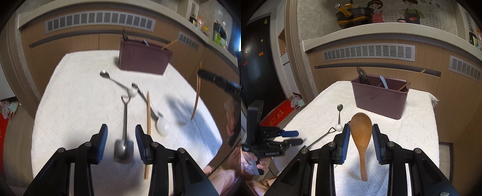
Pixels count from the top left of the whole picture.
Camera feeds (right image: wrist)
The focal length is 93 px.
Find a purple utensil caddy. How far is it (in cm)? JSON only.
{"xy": [380, 98], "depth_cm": 27.3}
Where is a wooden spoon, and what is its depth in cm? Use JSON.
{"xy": [361, 132], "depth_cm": 11.3}
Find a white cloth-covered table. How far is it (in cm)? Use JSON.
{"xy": [414, 135], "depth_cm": 22.3}
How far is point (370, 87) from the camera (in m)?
0.271
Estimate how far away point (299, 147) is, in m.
0.221
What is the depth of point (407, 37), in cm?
30.9
